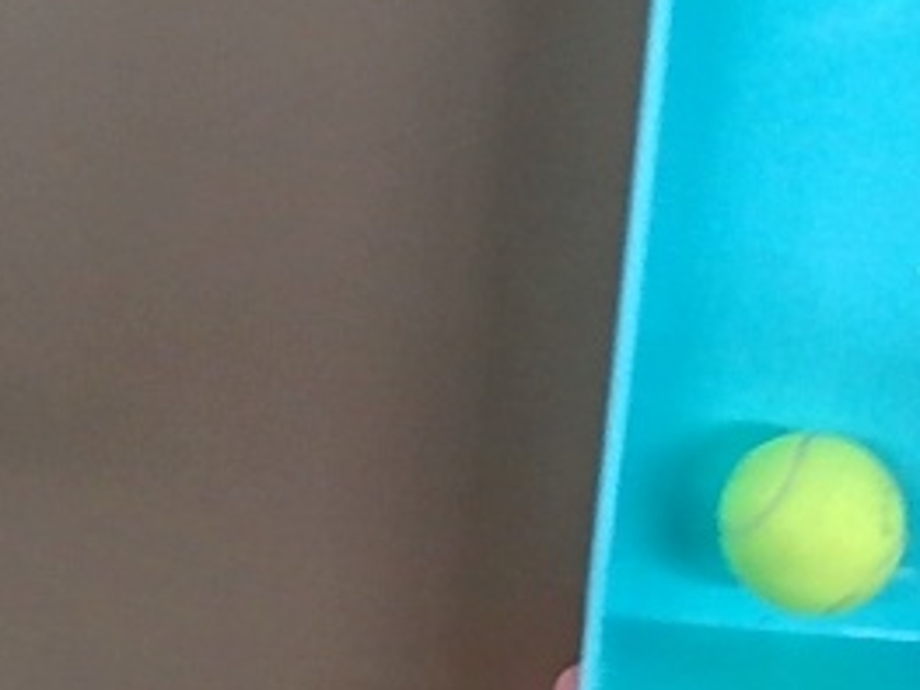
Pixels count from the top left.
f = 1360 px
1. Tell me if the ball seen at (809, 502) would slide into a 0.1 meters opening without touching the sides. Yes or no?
yes
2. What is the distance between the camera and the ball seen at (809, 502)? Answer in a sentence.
I'd say 0.473 meters.
